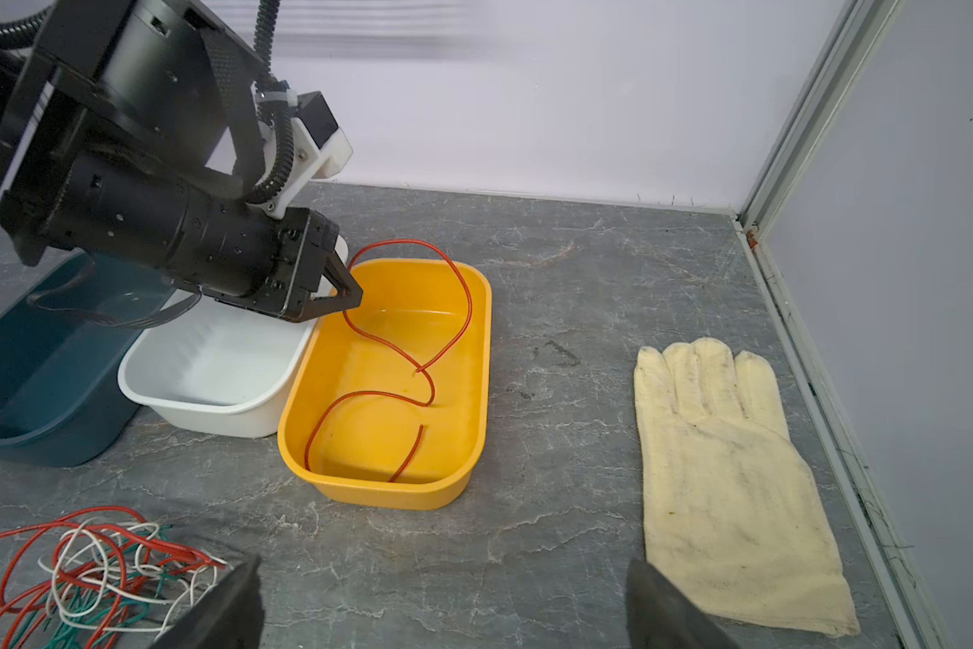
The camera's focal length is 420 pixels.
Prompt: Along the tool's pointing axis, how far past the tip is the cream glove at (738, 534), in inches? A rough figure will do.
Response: 6

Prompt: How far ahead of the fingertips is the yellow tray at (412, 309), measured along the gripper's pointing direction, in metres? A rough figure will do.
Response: 0.39

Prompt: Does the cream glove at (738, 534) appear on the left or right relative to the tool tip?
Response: right

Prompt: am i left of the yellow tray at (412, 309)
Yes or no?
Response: No.

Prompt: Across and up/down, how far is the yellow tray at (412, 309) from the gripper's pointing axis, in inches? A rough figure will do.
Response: left: 1; down: 4

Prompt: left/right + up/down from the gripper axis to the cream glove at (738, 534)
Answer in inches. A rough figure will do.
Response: right: 9; down: 7

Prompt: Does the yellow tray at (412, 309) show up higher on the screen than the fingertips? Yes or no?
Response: Yes.

